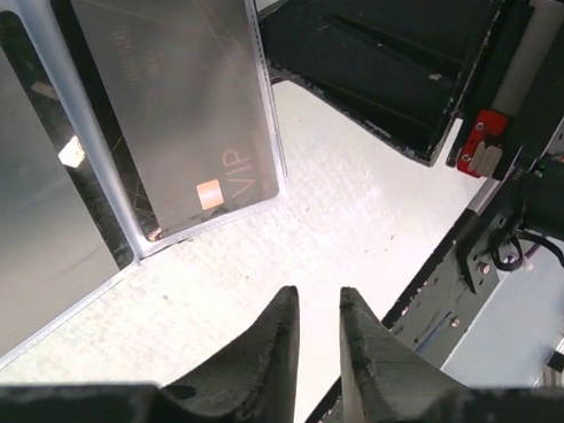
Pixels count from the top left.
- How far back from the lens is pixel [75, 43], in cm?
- It's roughly 14.6 centimeters from the lens.
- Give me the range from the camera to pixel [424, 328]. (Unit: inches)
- That's 15.2 inches.
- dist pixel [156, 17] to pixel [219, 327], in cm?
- They're about 14.0 centimeters apart.
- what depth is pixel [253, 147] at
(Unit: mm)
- Its depth is about 212 millimeters.
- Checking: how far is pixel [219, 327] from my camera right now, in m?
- Estimated at 0.239 meters.
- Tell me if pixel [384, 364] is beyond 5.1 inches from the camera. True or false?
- False.
